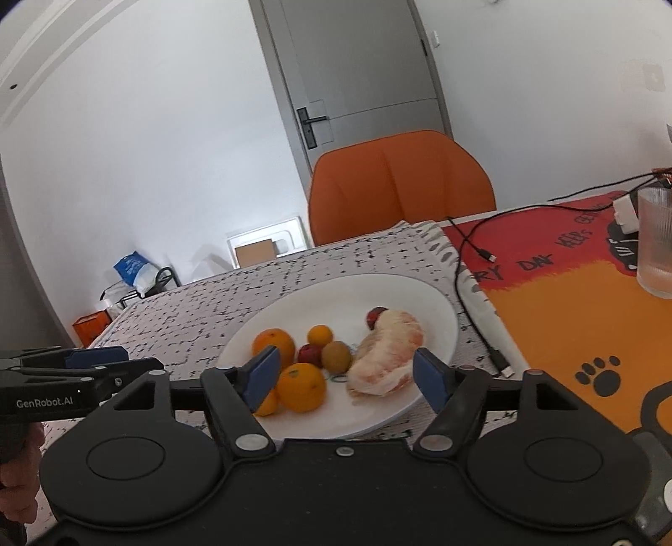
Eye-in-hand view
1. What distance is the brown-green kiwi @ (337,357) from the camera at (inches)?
Close to 9.7in.
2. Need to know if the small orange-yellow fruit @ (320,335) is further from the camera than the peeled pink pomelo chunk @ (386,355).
Yes
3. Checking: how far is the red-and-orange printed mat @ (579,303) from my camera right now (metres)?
Roughly 0.249m from the viewpoint.
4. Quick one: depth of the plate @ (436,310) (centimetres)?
Its depth is about 25.1cm.
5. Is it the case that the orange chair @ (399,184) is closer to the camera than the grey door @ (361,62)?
Yes
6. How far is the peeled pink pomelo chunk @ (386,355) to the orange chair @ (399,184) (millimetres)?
They're about 656mm apart.
